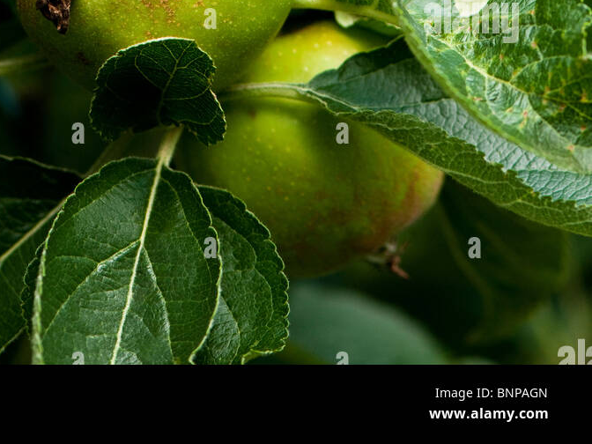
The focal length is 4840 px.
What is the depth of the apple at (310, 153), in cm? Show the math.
Edge pixels: (253, 63), (411, 225)
True size ≈ 4.1 cm
Size in pixels = √((411 - 253)² + (225 - 63)²) = 226 px
Depth = focal length × true size / size in pixels = 4840 × 4.1 / 226 = 87.8 cm
